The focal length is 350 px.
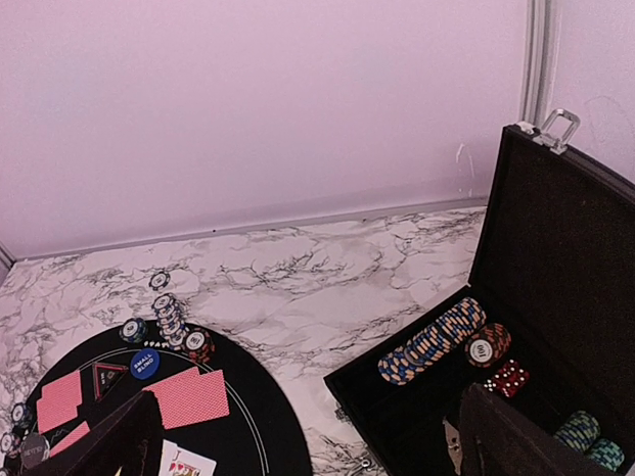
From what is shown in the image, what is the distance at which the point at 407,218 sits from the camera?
1.798 ft

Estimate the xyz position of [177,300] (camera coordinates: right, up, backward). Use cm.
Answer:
(-21.4, -9.7, -50.5)

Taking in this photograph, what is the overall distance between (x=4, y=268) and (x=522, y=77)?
1.197 m

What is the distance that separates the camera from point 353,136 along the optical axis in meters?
0.495

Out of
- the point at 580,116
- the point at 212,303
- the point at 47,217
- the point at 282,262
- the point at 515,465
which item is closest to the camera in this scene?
the point at 515,465

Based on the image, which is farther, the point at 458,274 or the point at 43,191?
the point at 43,191

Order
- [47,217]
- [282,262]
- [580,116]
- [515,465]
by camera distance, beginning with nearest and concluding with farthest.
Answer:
1. [515,465]
2. [580,116]
3. [282,262]
4. [47,217]

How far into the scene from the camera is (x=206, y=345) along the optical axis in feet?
1.376

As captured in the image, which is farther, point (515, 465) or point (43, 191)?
point (43, 191)

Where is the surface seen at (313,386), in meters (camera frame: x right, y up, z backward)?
(-0.004, -0.170, -0.379)

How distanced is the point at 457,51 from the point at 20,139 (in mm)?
737

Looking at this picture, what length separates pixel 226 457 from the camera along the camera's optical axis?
0.327 meters

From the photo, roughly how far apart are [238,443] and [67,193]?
55.4 centimetres

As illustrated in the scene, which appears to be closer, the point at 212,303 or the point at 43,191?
the point at 212,303

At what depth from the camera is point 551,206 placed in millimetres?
254

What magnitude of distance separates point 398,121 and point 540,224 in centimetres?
26.8

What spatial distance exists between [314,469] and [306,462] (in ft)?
0.038

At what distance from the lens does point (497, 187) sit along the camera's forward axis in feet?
0.986

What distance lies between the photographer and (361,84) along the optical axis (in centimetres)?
43.8

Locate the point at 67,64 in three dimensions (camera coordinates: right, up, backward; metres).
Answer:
(-0.372, 0.260, -0.391)

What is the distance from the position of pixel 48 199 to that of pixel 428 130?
72.2 cm

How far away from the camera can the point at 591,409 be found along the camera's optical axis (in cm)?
25.2

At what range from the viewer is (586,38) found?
0.288m
